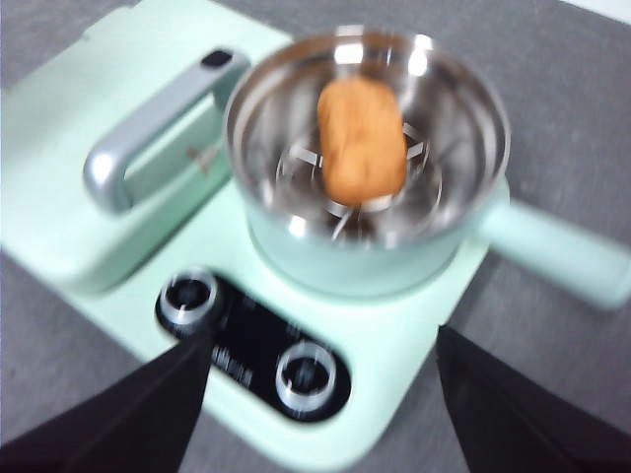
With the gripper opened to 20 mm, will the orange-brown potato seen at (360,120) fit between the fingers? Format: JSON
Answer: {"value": false}
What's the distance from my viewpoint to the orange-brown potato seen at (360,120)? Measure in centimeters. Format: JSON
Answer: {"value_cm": 25.1}
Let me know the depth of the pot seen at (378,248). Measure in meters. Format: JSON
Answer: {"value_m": 0.216}
